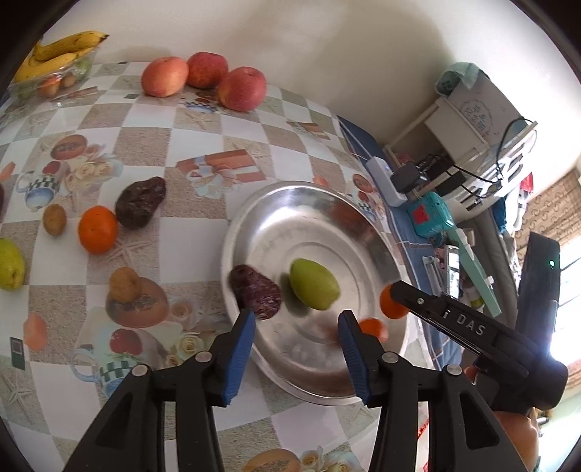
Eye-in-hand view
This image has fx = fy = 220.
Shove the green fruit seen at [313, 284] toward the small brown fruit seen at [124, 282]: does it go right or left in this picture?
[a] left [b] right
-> [a] left
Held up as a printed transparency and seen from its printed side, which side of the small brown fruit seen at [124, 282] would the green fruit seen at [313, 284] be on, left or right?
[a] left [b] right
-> [b] right
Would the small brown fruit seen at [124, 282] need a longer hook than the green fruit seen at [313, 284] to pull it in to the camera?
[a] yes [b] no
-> [b] no
